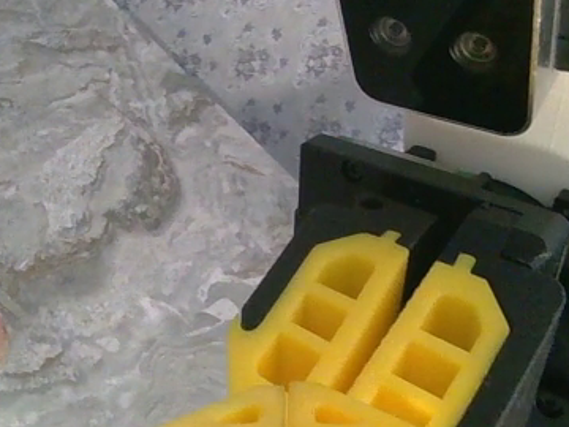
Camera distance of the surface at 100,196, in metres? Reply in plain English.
The distance from the camera to the surface at 100,196 is 0.479 metres.

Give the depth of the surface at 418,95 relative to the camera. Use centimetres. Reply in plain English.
From the viewpoint of this photo, the surface at 418,95 is 13.6 centimetres away.

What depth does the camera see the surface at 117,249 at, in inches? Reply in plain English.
The surface at 117,249 appears at a camera distance of 18.1 inches.

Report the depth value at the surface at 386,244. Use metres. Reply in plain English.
The estimated depth of the surface at 386,244 from the camera is 0.138 metres.

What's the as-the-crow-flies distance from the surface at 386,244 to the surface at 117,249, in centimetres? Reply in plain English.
Straight-line distance, the surface at 386,244 to the surface at 117,249: 35.5 centimetres.

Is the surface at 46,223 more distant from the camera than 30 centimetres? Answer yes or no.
yes

